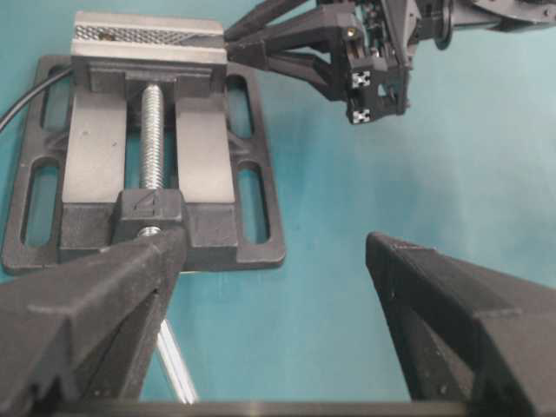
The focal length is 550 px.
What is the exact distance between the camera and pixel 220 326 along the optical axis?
1.068 feet

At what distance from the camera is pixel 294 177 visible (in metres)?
0.404

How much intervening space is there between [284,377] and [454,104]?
11.86 inches

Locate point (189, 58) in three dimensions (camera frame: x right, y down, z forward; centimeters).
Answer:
(-5.0, -11.2, 37.8)

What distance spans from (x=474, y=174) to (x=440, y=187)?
3.8 centimetres

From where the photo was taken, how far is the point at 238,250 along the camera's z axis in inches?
13.60

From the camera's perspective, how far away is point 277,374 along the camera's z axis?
0.314m

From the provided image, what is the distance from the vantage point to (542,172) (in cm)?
45.4

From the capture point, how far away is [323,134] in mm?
437

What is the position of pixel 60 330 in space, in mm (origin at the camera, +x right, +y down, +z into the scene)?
(-33, 17, 91)

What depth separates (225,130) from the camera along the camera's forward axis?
380 millimetres

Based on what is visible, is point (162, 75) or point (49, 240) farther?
point (162, 75)

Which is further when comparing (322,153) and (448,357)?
(322,153)

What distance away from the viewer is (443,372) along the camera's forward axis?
0.426 ft

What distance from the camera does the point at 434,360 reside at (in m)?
0.132

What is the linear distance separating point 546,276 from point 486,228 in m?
0.051

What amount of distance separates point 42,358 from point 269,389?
232 millimetres

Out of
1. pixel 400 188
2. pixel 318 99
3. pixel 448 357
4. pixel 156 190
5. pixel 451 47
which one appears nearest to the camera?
pixel 448 357

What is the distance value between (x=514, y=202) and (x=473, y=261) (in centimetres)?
7.6

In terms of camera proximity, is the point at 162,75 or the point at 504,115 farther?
the point at 504,115

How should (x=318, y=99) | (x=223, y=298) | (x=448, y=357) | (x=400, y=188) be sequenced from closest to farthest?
(x=448, y=357) → (x=223, y=298) → (x=400, y=188) → (x=318, y=99)

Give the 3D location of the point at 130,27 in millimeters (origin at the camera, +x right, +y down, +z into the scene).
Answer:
(-93, -137, 388)

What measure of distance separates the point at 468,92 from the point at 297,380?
0.325 m
